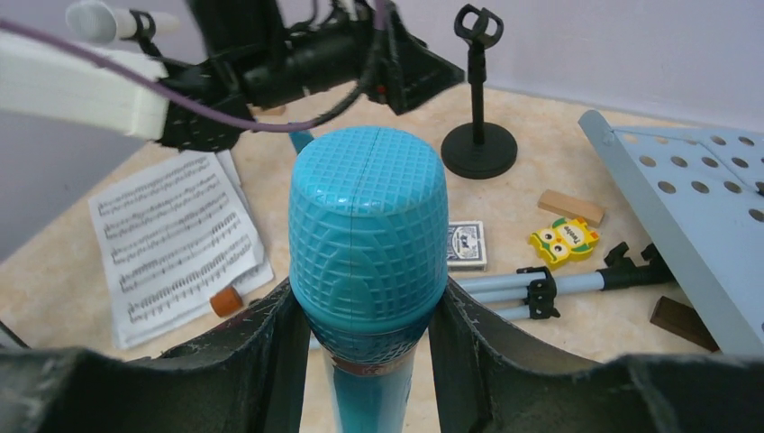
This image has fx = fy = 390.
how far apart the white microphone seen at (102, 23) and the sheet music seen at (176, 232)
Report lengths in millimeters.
280
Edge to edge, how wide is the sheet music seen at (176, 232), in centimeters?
21.1
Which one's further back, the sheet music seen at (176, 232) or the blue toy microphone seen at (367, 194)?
sheet music
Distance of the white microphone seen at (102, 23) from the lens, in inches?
18.2
